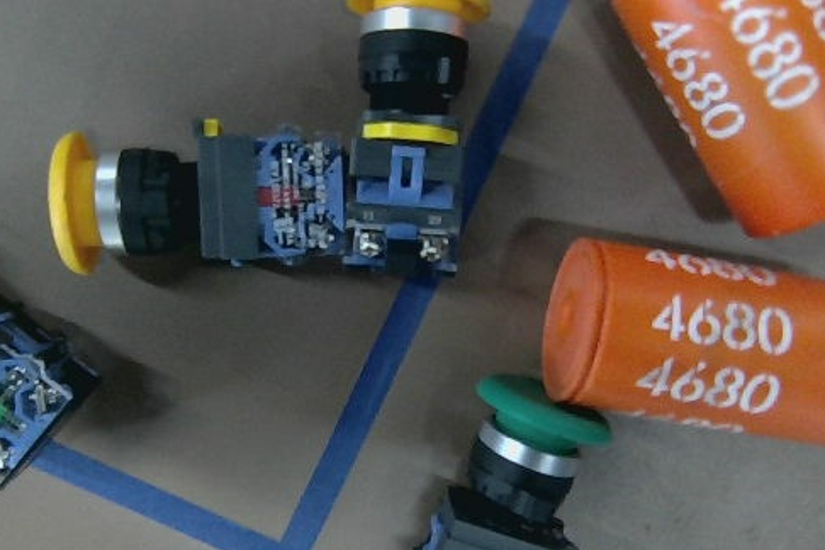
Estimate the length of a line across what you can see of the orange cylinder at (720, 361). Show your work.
Physical span ≈ 4.3 cm
Endpoints: (710, 426), (737, 263)
Span in pixels = √((737 − 710)² + (426 − 263)²) = 165 px
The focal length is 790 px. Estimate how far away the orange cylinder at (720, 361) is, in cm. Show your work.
Depth = focal length × physical span / span in pixels = 790 × 4.3 / 165 = 20.6 cm
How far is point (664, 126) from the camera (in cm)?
23.2
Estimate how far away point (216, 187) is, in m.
0.203
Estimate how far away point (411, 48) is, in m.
0.197
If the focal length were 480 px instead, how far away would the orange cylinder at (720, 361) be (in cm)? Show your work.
Depth = focal length × physical span / span in pixels = 480 × 4.3 / 165 = 12.5 cm
